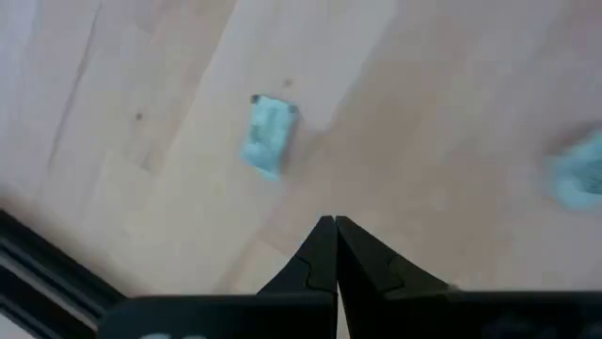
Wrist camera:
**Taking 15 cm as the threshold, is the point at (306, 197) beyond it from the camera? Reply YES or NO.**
YES

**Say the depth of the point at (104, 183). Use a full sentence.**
The range from the camera to the point at (104, 183) is 25.7 cm.

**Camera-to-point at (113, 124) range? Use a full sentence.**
Looking through the camera, the point at (113, 124) is about 24.3 cm away.

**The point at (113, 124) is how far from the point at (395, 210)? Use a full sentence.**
The point at (395, 210) and the point at (113, 124) sit about 22.9 cm from each other.

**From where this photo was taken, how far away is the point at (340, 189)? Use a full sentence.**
The point at (340, 189) appears at a camera distance of 21.8 cm.

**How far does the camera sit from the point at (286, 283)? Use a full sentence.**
Relative to the camera, the point at (286, 283) sits at a depth of 6.1 cm.

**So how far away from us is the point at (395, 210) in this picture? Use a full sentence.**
Seen from the camera, the point at (395, 210) lies at a depth of 21.3 cm.

